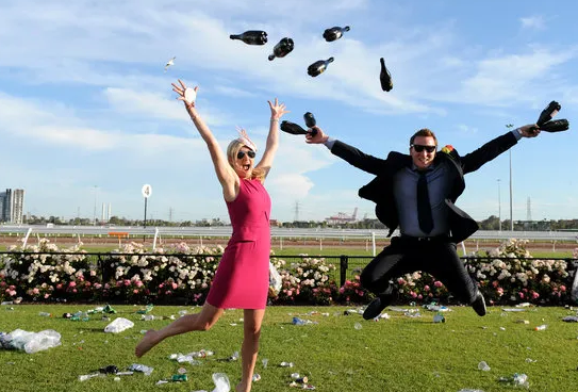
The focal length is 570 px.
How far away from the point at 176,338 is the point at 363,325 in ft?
9.31

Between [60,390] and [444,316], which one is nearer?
[60,390]

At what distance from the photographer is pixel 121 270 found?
442 inches

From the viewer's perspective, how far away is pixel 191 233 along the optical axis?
71.8 ft

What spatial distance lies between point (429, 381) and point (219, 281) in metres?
2.51

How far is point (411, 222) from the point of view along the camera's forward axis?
474 cm

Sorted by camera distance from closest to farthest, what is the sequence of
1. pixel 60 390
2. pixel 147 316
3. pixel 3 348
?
pixel 60 390 → pixel 3 348 → pixel 147 316

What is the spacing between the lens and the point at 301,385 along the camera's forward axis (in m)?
5.31

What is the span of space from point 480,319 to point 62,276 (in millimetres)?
7977

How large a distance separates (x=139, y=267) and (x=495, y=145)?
848 centimetres

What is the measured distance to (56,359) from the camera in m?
6.29

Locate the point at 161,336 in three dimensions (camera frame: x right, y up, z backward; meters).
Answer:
(-1.02, -1.12, -4.61)

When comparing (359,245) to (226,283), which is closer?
(226,283)

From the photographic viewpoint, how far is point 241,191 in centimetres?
433

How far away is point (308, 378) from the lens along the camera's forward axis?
555 cm

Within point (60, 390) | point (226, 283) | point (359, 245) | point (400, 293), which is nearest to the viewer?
point (226, 283)

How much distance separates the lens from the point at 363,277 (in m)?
4.69

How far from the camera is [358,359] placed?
6384 millimetres

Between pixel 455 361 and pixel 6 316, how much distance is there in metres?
6.94

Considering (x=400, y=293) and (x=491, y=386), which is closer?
(x=491, y=386)

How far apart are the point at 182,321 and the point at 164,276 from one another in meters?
7.09

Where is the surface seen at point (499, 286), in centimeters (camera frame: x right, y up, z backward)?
(427, -182, -1143)

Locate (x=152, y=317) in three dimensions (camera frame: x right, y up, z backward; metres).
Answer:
(-2.18, -1.95, -9.20)
